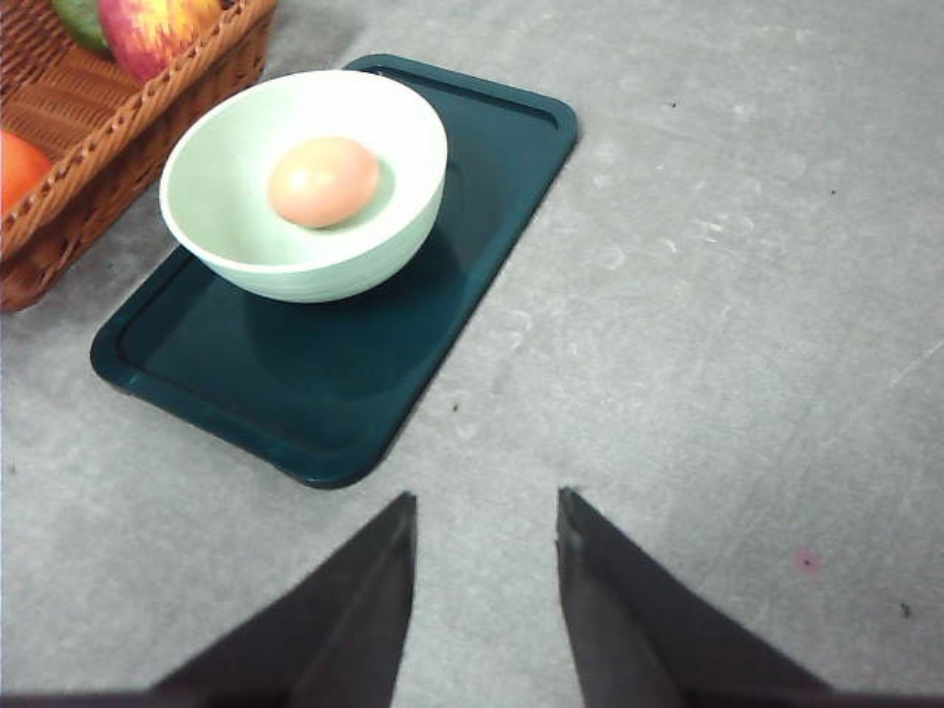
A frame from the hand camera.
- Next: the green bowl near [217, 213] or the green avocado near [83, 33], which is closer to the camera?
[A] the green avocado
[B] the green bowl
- [B] the green bowl
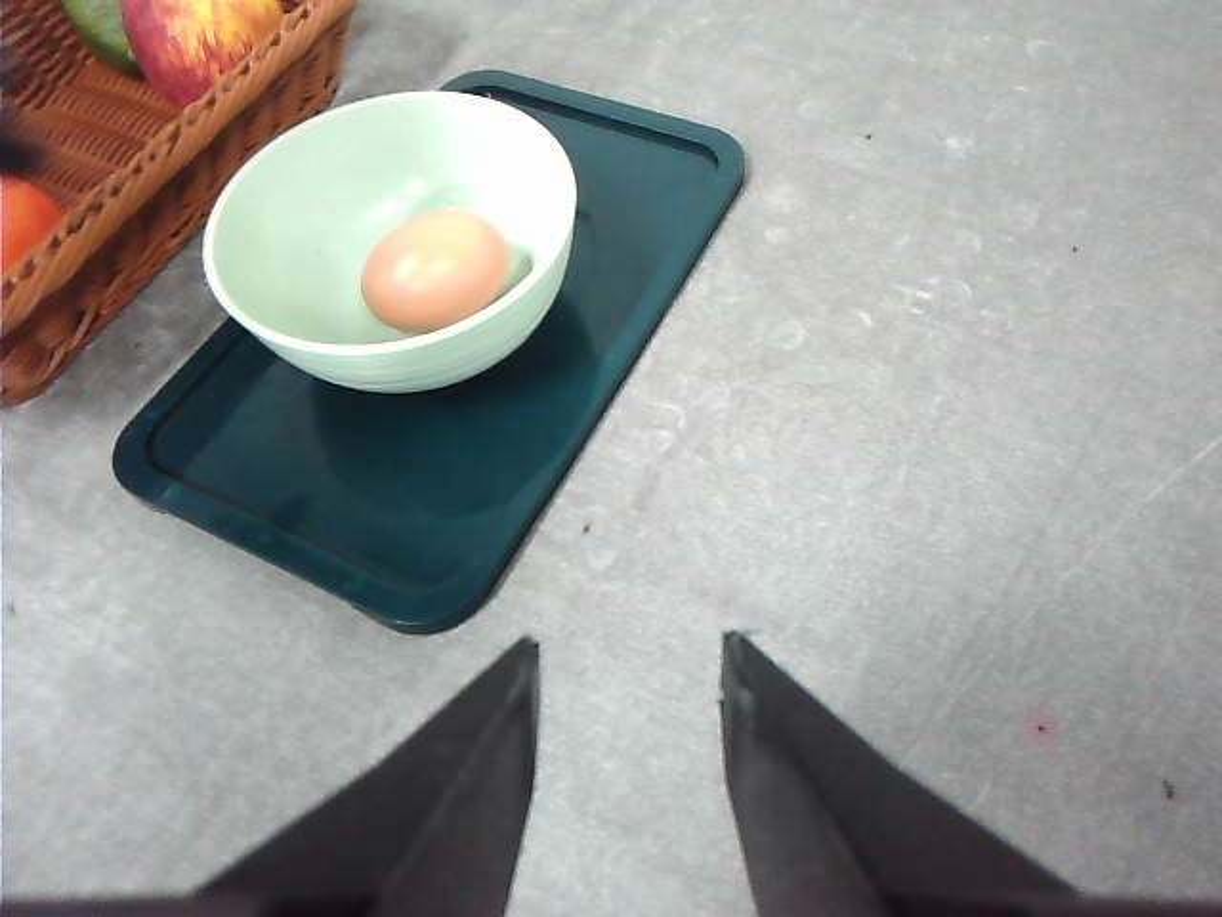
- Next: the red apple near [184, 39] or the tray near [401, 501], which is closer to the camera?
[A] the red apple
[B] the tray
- [B] the tray
